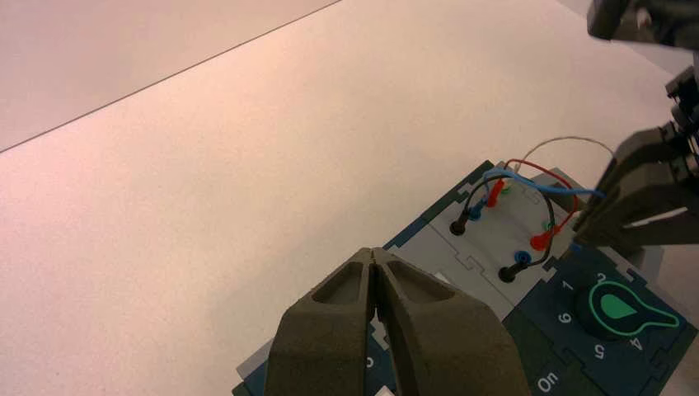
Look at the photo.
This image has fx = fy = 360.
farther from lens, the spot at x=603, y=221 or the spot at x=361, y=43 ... The spot at x=361, y=43
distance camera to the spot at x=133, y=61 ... 408 mm
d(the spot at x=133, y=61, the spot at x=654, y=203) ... 498 mm
